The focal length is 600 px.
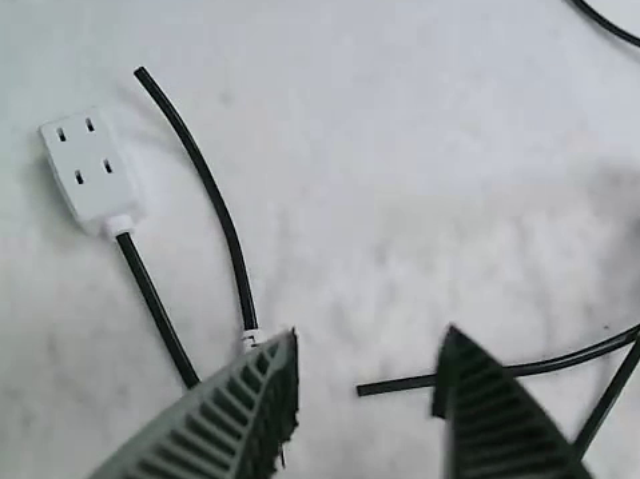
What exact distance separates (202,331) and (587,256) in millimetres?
157

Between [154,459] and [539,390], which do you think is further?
[539,390]

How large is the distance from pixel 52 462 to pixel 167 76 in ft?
0.553

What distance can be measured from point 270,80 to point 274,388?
195mm

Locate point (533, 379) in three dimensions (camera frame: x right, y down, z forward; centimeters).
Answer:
(8.1, 5.3, 22.6)

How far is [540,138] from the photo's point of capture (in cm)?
26.6

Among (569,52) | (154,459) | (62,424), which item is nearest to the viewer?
(154,459)

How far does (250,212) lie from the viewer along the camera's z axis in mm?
254

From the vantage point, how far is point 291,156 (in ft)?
0.866

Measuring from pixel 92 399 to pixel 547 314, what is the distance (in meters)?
0.176

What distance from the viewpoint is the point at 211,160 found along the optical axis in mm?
263

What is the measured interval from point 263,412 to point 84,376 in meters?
0.147

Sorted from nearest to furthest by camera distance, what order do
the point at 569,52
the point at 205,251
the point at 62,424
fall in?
the point at 62,424
the point at 205,251
the point at 569,52

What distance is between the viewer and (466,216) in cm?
25.2

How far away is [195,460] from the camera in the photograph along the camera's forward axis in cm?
9.0

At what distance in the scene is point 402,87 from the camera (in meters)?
0.277

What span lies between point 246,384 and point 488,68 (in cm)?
22.1

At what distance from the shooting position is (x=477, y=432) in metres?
0.094

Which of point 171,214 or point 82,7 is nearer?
point 171,214

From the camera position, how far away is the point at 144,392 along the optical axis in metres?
0.226

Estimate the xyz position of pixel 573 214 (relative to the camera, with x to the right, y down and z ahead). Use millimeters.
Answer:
(106, -11, 251)

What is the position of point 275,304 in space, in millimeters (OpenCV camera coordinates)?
(-17, 26, 238)

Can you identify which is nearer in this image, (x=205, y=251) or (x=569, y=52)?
(x=205, y=251)
